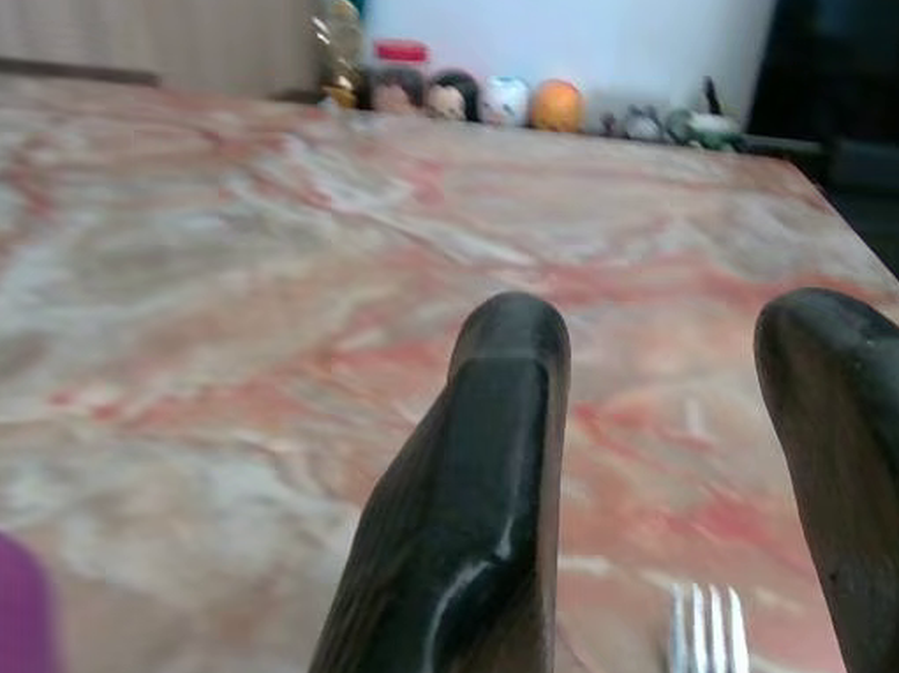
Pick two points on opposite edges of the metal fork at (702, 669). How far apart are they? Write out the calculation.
Physical size ~ 2.4 cm
Edge pixels: (668, 672), (747, 666)
Apparent size = sqrt((747 - 668)**2 + (672 - 666)**2) = 79 px
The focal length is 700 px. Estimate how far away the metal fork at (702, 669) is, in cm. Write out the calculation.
Distance from the camera = focal length * physical size / apparent size = 700 * 2.4 / 79 = 21.3 cm
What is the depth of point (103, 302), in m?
0.360
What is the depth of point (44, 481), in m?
0.247
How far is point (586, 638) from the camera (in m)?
0.211
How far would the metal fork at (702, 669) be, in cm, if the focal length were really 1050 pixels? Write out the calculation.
Distance from the camera = focal length * physical size / apparent size = 1050 * 2.4 / 79 = 31.9 cm
